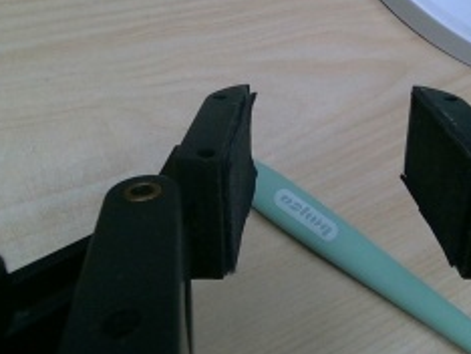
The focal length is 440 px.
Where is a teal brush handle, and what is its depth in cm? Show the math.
Position in the image: (290, 208)
Edge pixels: (370, 287), (391, 257)
Size in pixels = √((391 - 370)² + (287 - 257)²) = 37 px
Real size ≈ 1.2 cm
Depth = focal length × real size / size in pixels = 440 × 1.2 / 37 = 14.3 cm
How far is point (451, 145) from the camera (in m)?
0.087
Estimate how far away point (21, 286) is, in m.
0.064
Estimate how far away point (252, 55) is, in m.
0.183
